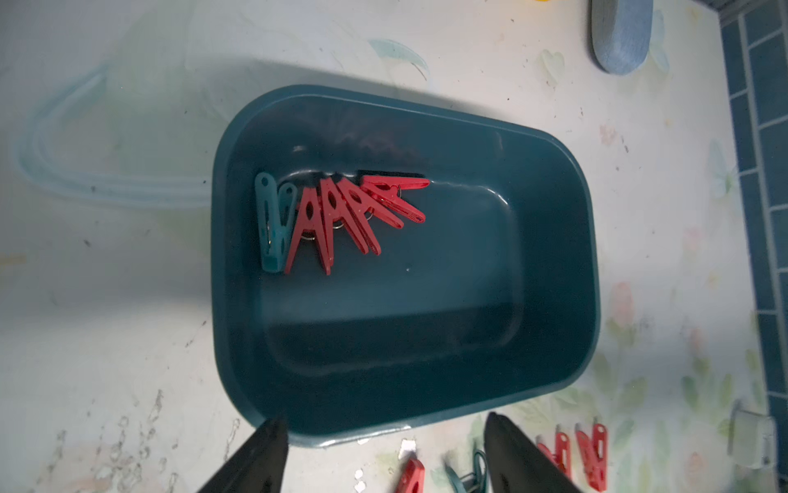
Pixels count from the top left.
Input: Seen in the photo, is the clothespins at (x=341, y=214) positioned left or right of the storage box at (x=589, y=257)?
Output: Left.
Input: In the photo, which way is toward the clothespins at (x=341, y=214) for the gripper, vertically speaking?
Output: Up.
Input: Does moving the gripper forward 2 inches result in the fingertips passing the clothespins at (x=341, y=214)? Yes or no?
Output: No.
